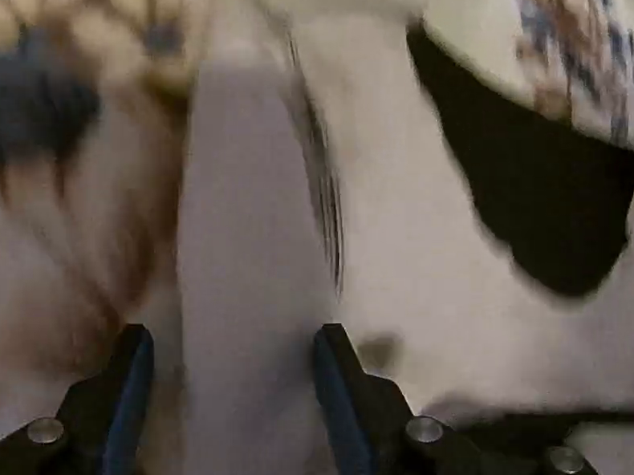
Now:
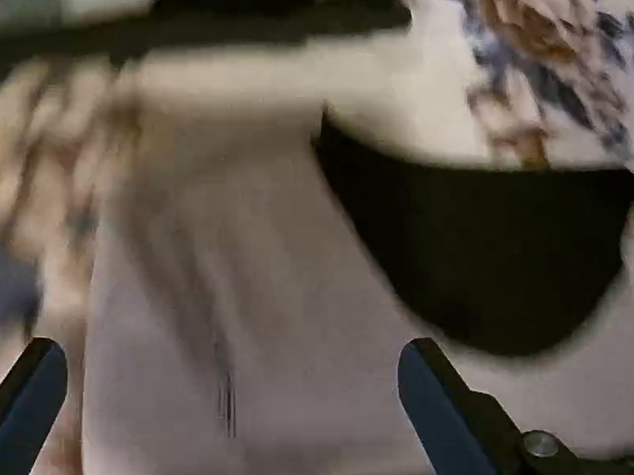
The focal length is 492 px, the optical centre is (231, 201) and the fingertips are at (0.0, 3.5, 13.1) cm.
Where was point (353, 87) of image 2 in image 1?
[432, 4]
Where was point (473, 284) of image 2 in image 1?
[527, 212]
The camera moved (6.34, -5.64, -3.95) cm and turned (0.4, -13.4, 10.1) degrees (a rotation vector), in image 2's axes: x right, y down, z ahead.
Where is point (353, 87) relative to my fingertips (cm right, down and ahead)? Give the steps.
Same point in image 1: (432, 4)
Lens distortion: too large to triangulate
Depth ≈ 21.0 cm
Right of the camera ≈ 5.4 cm
Down from the camera ≈ -5.1 cm
Offset = (right, down, depth) - fingertips = (5.4, -5.1, 21.0) - (0.0, 3.5, 13.1) = (5.4, -8.6, 7.9) cm
If I closed now, would that point be between the fingertips? no
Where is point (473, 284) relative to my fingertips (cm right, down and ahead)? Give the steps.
Same point in image 1: (527, 212)
Lens distortion: too large to triangulate
Depth ≈ 19.0 cm
Right of the camera ≈ 10.3 cm
Down from the camera ≈ 3.5 cm
Offset = (right, down, depth) - fingertips = (10.3, 3.5, 19.0) - (0.0, 3.5, 13.1) = (10.3, 0.0, 5.9) cm
If I closed now, would that point be between the fingertips? no
